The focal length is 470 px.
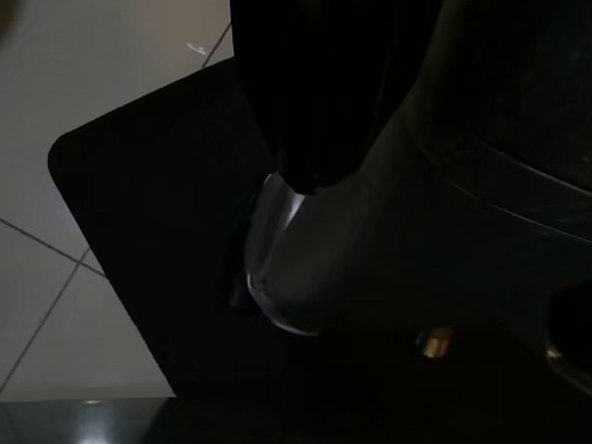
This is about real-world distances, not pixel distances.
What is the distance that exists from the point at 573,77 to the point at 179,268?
1.677 feet

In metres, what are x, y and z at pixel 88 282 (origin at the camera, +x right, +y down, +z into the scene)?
(-0.249, 0.073, 0.552)

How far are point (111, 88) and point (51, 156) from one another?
0.371 feet

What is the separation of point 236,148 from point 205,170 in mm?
50

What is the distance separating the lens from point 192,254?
578mm

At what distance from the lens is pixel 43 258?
0.546 m

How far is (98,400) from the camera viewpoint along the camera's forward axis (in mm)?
547

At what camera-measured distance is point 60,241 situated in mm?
554

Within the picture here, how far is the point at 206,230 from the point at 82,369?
0.219 meters

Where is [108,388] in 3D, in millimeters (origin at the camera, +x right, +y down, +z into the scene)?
(-218, 195, 533)

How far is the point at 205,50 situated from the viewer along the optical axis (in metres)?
0.623

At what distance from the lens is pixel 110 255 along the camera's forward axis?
561 millimetres

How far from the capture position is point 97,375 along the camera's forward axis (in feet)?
1.751

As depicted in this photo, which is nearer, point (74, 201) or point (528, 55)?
point (528, 55)

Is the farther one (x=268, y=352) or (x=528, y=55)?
(x=268, y=352)

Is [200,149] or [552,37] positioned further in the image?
[200,149]

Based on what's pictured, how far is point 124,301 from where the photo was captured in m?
0.555

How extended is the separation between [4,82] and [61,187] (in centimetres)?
15.1

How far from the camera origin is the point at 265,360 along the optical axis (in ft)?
1.872

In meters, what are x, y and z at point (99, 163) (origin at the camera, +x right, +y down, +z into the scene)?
(-0.243, -0.072, 0.574)

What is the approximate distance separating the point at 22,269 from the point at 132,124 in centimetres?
22.0
